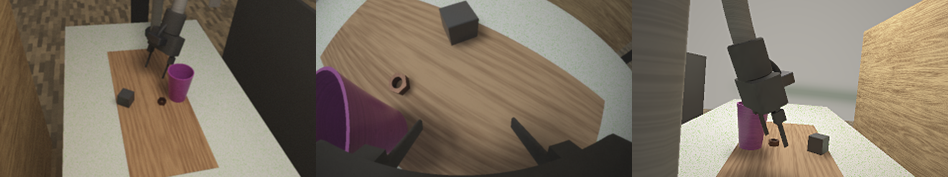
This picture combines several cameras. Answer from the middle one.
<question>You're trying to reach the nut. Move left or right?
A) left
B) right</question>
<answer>A</answer>
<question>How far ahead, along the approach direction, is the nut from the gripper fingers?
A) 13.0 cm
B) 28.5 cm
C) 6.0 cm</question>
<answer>C</answer>
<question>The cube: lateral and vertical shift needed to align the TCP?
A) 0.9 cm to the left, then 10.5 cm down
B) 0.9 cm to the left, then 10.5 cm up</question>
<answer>B</answer>
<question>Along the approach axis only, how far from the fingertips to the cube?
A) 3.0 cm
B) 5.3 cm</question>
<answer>B</answer>
